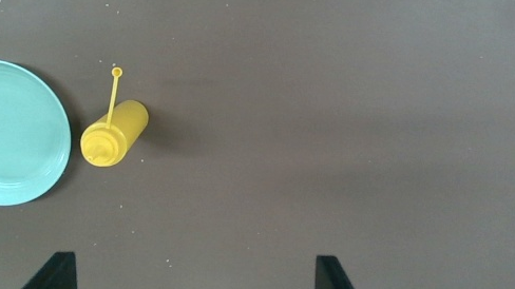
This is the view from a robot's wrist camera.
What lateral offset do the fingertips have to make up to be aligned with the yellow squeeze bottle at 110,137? left: 104 millimetres
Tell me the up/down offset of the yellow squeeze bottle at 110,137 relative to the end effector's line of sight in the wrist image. up: 8 millimetres
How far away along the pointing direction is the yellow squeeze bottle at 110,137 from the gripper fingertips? 253 millimetres
